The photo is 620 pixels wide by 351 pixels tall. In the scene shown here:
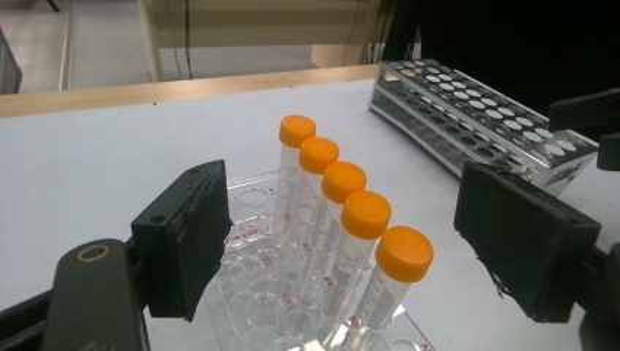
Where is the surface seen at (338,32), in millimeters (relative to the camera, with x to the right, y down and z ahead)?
(166, -783, 1743)

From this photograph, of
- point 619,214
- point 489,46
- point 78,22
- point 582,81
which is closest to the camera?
point 619,214

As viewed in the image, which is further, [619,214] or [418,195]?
[619,214]

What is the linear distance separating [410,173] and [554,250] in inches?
12.11

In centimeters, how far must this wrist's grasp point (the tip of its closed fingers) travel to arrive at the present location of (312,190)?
6.4

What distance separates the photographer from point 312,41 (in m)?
1.716

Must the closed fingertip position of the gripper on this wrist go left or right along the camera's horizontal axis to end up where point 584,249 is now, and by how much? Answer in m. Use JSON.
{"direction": "right", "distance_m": 0.047}

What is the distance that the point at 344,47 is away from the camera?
1852 mm

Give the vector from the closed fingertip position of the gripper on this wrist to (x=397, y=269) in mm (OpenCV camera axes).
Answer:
(23, 30, 8)

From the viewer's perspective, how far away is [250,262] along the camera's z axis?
16.6 cm

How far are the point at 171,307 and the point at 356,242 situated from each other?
0.088 metres

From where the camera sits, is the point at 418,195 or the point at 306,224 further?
the point at 418,195

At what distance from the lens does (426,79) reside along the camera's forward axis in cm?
40.3

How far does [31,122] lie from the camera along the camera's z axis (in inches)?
13.36

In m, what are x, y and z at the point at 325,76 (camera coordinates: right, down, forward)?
(0.032, -0.186, 0.601)

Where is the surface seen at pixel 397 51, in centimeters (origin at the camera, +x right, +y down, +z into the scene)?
(44.8, -62.2, 159.9)

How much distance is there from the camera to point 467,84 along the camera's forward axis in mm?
409

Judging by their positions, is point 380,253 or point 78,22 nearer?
point 380,253

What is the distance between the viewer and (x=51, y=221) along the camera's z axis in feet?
0.813

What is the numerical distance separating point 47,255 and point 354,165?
0.230 m

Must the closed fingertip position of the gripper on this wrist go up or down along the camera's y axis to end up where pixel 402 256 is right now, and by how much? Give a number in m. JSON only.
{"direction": "down", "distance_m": 0.024}

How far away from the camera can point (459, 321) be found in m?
0.234

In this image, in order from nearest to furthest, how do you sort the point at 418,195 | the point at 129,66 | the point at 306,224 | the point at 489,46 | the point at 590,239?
1. the point at 590,239
2. the point at 306,224
3. the point at 418,195
4. the point at 489,46
5. the point at 129,66

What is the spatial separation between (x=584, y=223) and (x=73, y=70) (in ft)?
7.961

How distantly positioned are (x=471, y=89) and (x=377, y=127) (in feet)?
0.406

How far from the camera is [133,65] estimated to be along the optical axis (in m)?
2.057

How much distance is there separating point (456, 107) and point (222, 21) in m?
1.394
